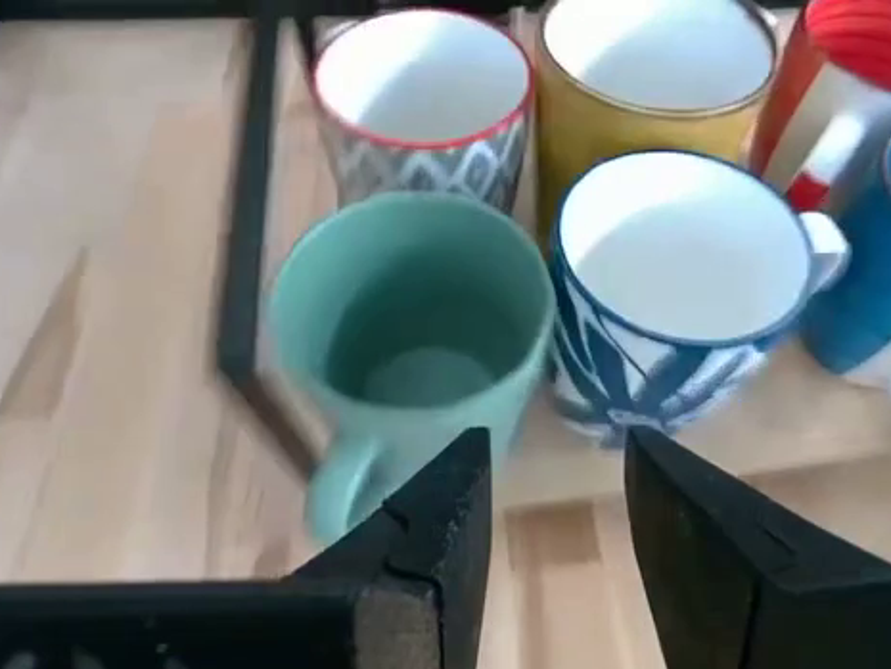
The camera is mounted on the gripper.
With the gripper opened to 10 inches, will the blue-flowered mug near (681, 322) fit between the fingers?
yes

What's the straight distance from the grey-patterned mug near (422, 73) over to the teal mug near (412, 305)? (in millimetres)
approximately 99 millimetres

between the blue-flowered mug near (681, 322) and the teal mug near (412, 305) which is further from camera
the teal mug

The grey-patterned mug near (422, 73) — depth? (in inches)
approximately 10.3 inches

